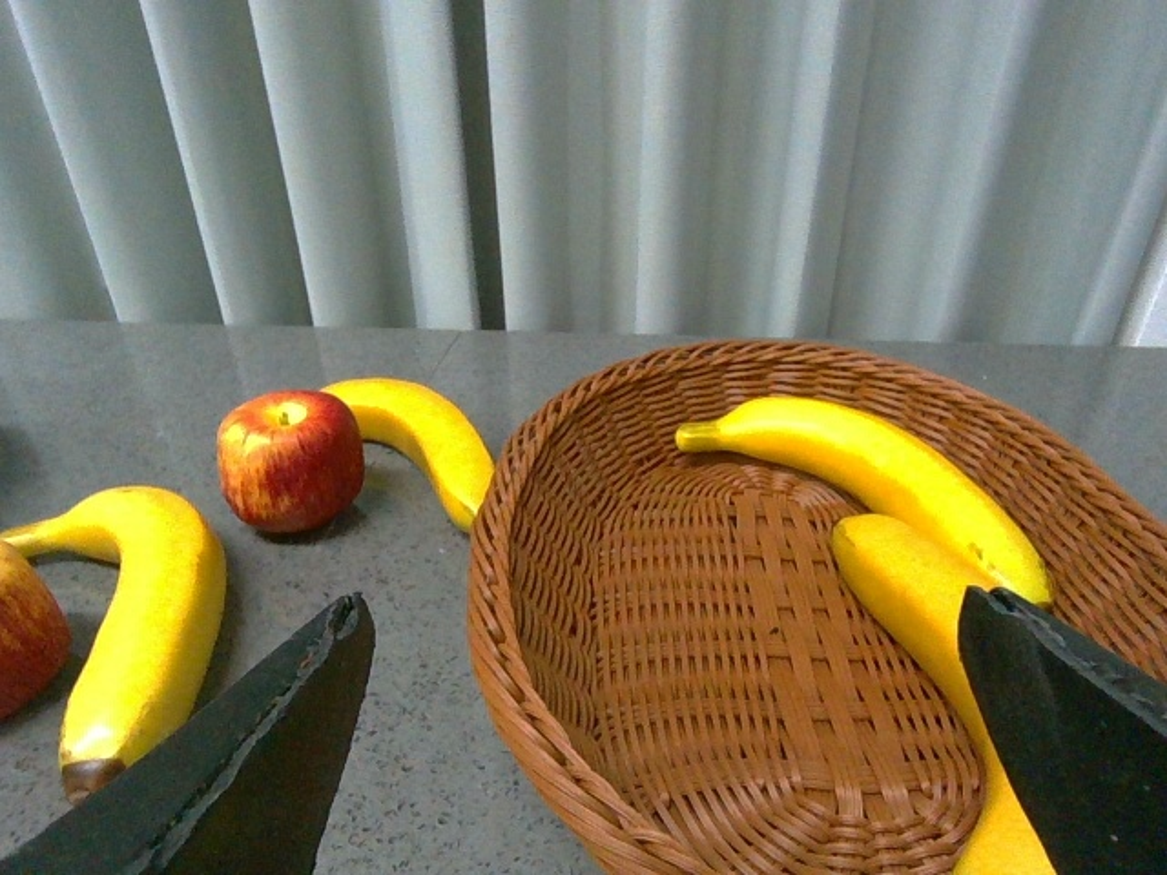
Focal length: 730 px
Question: Is the banana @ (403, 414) more or less of a hazard to an arm working on the right side of the view than to one on the left?
Answer: less

Question: If the banana were dragged vertically to the bottom of the photo, would the bottom-left quarter contain it?
Answer: yes

